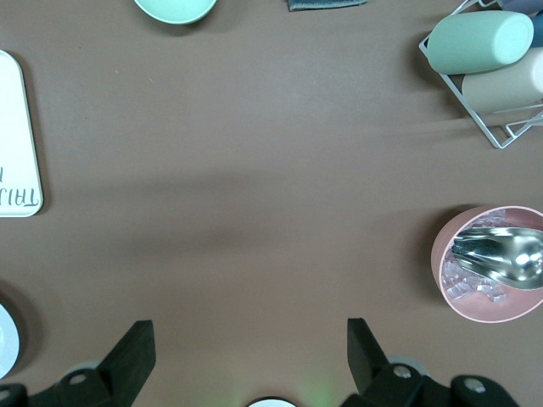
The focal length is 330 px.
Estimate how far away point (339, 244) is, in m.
0.587
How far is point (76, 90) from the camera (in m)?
0.520
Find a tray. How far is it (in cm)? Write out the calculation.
Position in the image: (21, 199)
Edge pixels: (21, 71), (21, 216)
Span in the image = 216 - 71 = 145 px
True span ~ 23.7 cm
Distance = focal length * true span / span in the image = 330 * 23.7 / 145 = 53.9 cm
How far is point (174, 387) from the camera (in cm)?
64.8
